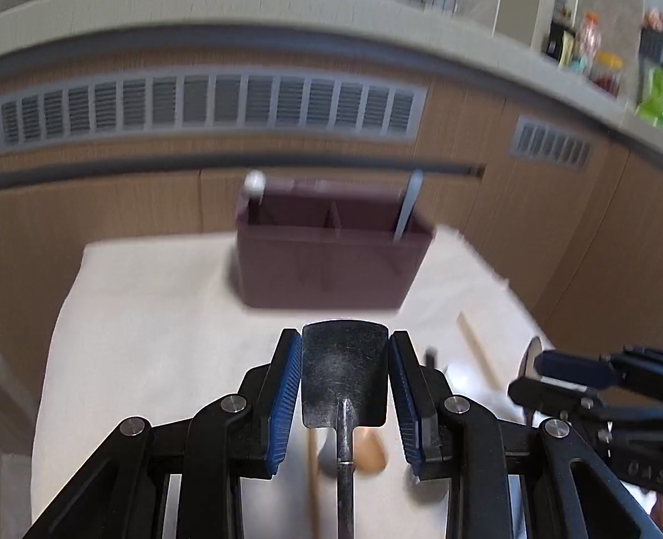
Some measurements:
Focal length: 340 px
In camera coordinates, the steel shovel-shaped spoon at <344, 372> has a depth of 12 cm.
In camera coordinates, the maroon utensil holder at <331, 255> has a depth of 30 cm.
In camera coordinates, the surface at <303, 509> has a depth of 20 cm.
